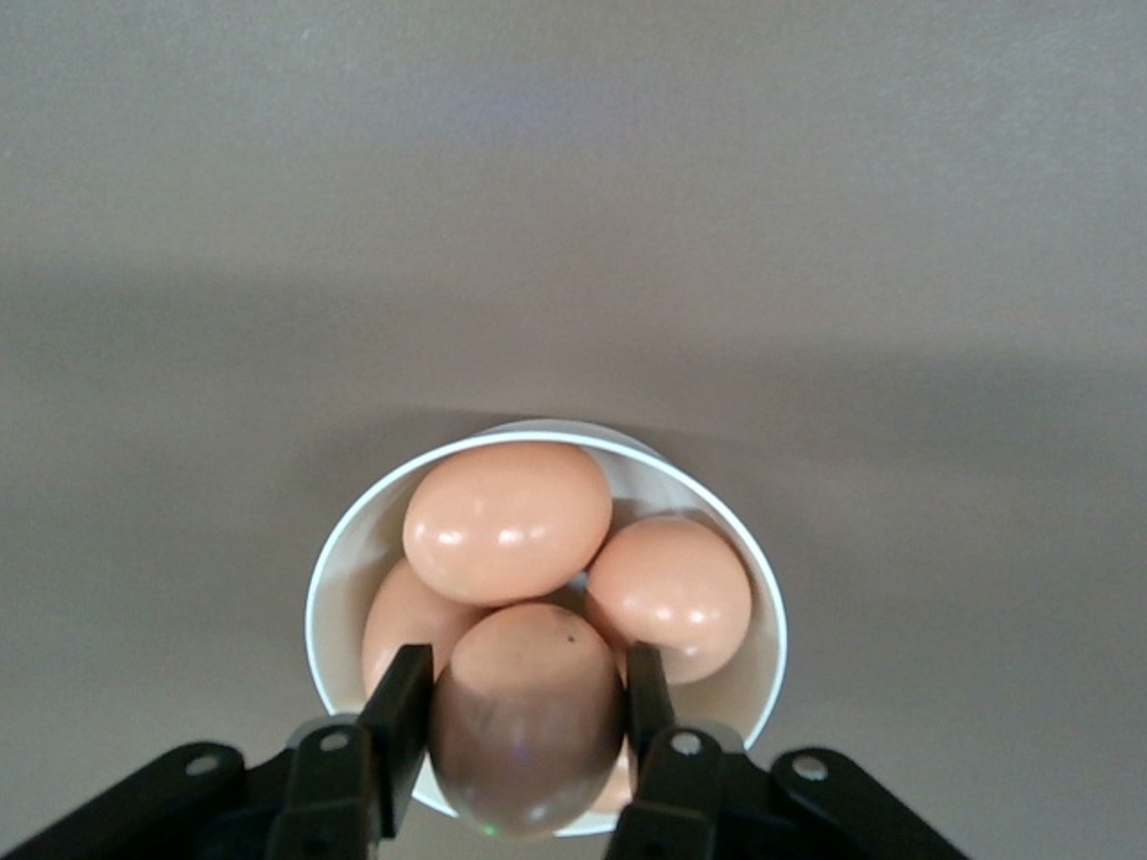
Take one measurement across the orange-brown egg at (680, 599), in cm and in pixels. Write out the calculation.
Actual size ≈ 4.0 cm
Edge pixels: (605, 548), (741, 641)
Apparent size = √((741 - 605)² + (641 - 548)²) = 165 px
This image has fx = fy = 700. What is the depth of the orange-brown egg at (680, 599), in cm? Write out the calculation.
Depth = focal length · actual size / apparent size = 700 · 4.0 / 165 = 17.0 cm
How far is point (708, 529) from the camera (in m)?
0.18
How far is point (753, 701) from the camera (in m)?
0.17
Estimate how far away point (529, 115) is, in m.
0.17
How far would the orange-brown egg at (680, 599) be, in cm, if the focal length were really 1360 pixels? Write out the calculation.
Depth = focal length · actual size / apparent size = 1360 · 4.0 / 165 = 33.0 cm
